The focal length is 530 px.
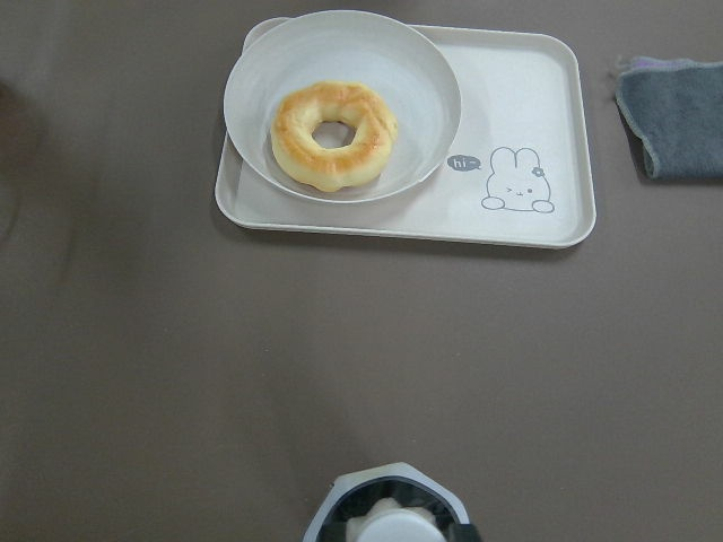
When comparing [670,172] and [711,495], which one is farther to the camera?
[670,172]

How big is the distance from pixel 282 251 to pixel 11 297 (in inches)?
8.11

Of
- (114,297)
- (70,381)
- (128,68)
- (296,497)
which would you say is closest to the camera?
(296,497)

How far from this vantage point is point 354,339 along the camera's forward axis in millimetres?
389

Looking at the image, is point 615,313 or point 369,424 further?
point 615,313

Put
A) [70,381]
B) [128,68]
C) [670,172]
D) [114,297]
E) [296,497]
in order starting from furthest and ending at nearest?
[128,68], [670,172], [114,297], [70,381], [296,497]

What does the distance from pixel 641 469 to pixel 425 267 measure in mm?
206

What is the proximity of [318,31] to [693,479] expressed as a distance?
46.7 cm

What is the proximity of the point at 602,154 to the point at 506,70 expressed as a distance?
11.8cm

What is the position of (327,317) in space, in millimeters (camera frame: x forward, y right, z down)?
(395, -26, 33)

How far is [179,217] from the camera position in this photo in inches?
16.71

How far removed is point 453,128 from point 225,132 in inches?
7.72

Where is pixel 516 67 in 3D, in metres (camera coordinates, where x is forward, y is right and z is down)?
(0.490, 0.145, -0.193)

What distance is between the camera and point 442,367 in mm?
382

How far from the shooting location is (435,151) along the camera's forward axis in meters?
0.44

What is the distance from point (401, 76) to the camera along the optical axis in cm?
47.8

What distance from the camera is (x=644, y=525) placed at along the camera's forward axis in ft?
1.13

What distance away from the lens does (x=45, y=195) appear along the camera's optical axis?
1.408ft

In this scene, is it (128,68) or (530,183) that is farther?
(128,68)

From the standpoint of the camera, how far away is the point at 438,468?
356mm

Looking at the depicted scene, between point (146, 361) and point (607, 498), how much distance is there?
1.092 feet

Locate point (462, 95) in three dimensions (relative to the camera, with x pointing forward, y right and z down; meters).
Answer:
(0.477, 0.091, -0.162)

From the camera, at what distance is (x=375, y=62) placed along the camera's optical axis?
48.4cm
